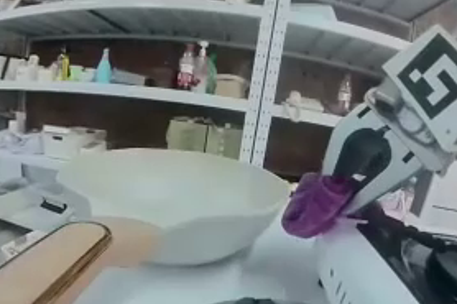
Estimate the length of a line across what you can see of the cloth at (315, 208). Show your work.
Physical size ~ 6.8 cm
Endpoints: (301, 238), (332, 176)
Size in pixels = sqrt((332 - 301)**2 + (238 - 176)**2) = 69 px
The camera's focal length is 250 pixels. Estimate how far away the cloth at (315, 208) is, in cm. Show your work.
Distance = focal length * physical size / size in pixels = 250 * 6.8 / 69 = 24.6 cm
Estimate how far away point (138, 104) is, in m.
1.686
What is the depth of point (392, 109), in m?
0.203
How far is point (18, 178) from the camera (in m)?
1.653
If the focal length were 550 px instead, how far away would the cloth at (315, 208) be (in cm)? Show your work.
Distance = focal length * physical size / size in pixels = 550 * 6.8 / 69 = 54.2 cm
